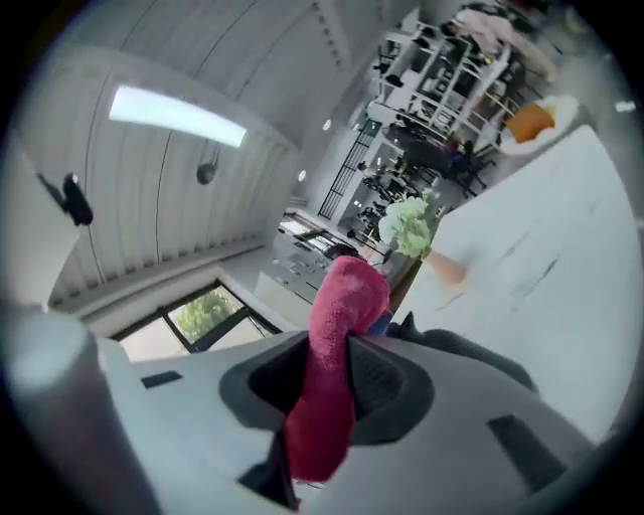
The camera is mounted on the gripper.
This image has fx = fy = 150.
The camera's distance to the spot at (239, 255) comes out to 2.40 m.
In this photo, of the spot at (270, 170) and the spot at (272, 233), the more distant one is the spot at (272, 233).
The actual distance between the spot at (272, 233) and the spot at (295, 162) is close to 1.45 m.
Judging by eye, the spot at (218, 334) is 1.44 m from the camera.
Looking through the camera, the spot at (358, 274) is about 0.12 m away.
